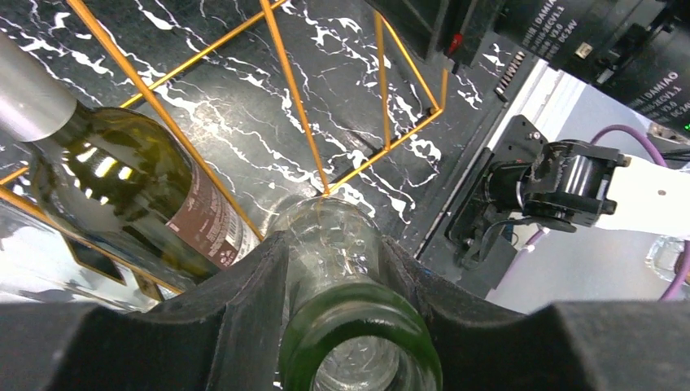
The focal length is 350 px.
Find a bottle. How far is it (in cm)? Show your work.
Pixel: (123, 189)
Edge pixels: (75, 233), (142, 115)
Size in the image = sqrt((142 - 75)^2 + (233 - 115)^2) = 136 px
Physical size ≈ 6.8 cm
Depth = focal length * physical size / size in the image = 350 * 6.8 / 136 = 17.5 cm
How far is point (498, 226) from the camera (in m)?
0.451
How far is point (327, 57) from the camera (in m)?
0.386
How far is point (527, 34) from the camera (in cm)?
16.4
